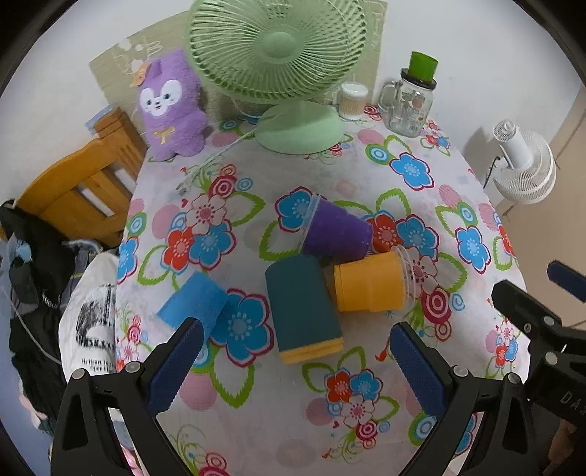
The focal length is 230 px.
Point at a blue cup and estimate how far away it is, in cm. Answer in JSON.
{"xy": [192, 302], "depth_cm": 21.8}
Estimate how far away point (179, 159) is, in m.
0.387
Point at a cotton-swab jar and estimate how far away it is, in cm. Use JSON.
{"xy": [352, 101], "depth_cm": 36.5}
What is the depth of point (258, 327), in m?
0.261
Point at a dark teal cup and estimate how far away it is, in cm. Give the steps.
Location: (302, 306)
Edge pixels: (272, 315), (332, 300)
Span in the image = √((332 − 272)² + (315 − 300)²) = 62 px
Real span ≈ 6.3 cm
Distance from the camera = focal length × real span / span in the image = 230 × 6.3 / 62 = 23.4 cm
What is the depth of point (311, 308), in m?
0.215
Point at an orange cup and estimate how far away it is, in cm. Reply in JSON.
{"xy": [370, 287], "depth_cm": 21.6}
